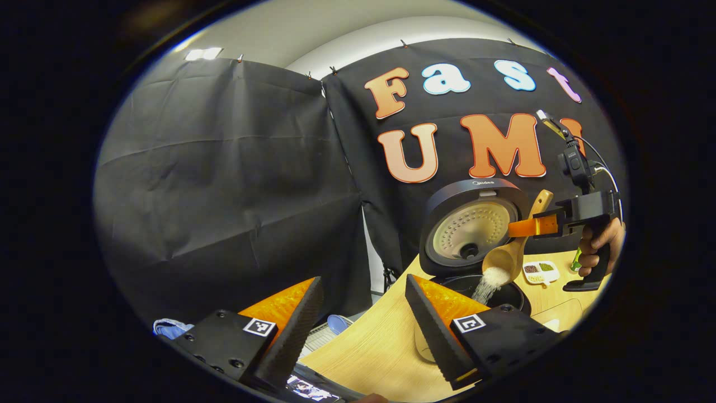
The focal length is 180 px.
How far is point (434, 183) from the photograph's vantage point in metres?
0.789

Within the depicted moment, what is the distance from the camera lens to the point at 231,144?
0.464 meters

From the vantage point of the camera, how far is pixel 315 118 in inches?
35.11

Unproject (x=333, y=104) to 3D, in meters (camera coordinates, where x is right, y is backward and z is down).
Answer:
(-0.173, -1.010, -0.757)

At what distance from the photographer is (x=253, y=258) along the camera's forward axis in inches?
20.06

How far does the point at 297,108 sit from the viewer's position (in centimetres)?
77.9

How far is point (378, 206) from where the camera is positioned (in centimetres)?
109.3

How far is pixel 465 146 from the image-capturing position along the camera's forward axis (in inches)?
24.93

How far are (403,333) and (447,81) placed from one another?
111.4 cm

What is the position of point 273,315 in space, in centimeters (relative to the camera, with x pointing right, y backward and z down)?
(-5.0, -7.7, 7.2)

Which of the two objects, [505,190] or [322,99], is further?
[322,99]

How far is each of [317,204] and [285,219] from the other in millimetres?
206

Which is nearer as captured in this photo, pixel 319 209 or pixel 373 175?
pixel 319 209

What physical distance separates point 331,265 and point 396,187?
1.971 ft

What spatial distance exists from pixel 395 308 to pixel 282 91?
1.174 metres

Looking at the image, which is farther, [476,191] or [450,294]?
[476,191]

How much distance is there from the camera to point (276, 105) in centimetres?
65.2
